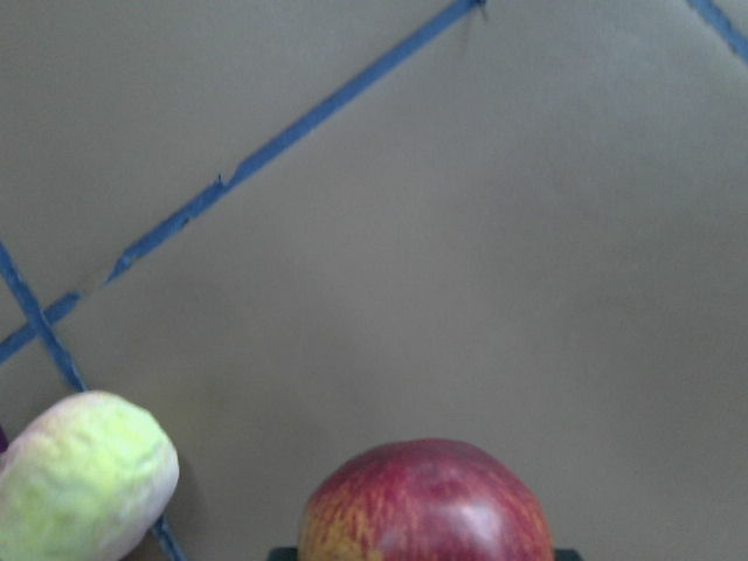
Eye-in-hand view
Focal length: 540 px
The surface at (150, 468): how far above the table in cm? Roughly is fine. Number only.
4
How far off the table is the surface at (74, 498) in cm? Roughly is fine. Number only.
7
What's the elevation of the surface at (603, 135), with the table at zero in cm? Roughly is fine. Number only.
0
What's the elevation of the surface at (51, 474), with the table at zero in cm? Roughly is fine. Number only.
7
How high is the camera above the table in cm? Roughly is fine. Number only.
29
